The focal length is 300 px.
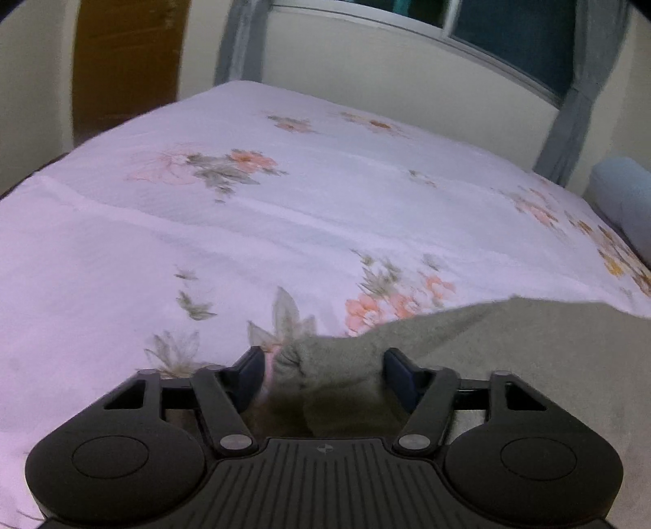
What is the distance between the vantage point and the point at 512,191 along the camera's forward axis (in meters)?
0.515

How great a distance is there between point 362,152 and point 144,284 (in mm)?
389

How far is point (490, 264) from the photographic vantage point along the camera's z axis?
0.264 m

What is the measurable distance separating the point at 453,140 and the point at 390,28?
0.798m

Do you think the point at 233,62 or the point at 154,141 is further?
the point at 233,62

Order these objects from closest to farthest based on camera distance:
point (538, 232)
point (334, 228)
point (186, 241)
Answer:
point (186, 241), point (334, 228), point (538, 232)

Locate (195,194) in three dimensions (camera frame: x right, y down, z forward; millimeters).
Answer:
(-114, -77, 240)

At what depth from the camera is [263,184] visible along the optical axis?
280 millimetres

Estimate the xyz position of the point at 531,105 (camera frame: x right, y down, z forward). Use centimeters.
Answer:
(112.2, -96.4, 115.4)

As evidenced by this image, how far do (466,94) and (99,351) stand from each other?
1654 millimetres

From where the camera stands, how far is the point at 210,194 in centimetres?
24.4

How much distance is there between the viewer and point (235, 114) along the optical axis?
1.546ft

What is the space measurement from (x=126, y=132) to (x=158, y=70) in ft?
4.179

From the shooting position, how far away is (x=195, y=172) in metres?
0.272

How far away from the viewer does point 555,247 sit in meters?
0.358

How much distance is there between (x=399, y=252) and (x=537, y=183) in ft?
2.617

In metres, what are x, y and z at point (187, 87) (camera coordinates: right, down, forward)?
(-0.688, -0.968, 1.159)

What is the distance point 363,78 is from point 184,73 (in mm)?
880

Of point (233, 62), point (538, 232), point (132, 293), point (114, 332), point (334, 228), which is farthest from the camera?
point (233, 62)

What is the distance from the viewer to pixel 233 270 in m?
0.184

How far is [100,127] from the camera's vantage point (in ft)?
4.020

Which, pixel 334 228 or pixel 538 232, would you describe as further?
pixel 538 232

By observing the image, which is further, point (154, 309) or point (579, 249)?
point (579, 249)
